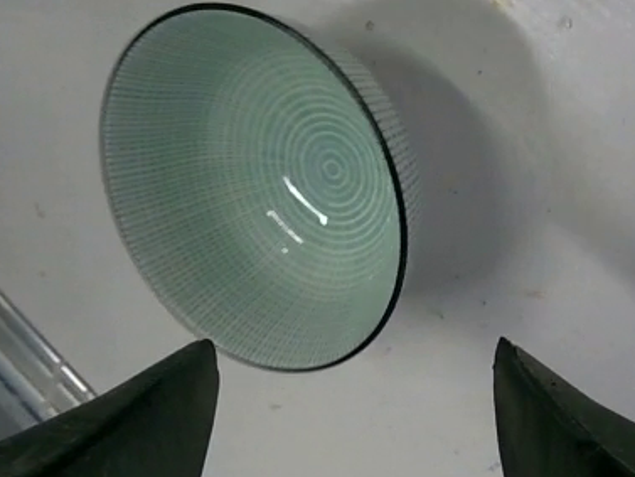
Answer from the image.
### Does the point at column 49, row 231 lie farther from the camera than the point at column 322, row 162? Return a boolean.
True

### If you measured straight from the point at column 113, row 459 to the point at column 49, row 231 with a ruler, what would you get? Round it. Answer in a sentence.
From the point at column 113, row 459 to the point at column 49, row 231 it is 30 centimetres.

### Estimate the camera's range to the point at column 494, row 118. Round it. Answer in a sentence.
The camera sees the point at column 494, row 118 at a depth of 21 centimetres.

### Is the point at column 415, row 353 at less than 60 centimetres from the camera? Return a boolean.
True

### what depth is the point at column 332, row 137 at
Round it. Answer in a sentence.
In camera coordinates, the point at column 332, row 137 has a depth of 23 centimetres.

### What's the front-to-back distance from the point at column 113, row 459 to the point at column 245, row 68, relative to the camera? Round it. Answer in a sentence.
Behind the point at column 113, row 459, at a greater camera distance, sits the point at column 245, row 68, by 12 centimetres.

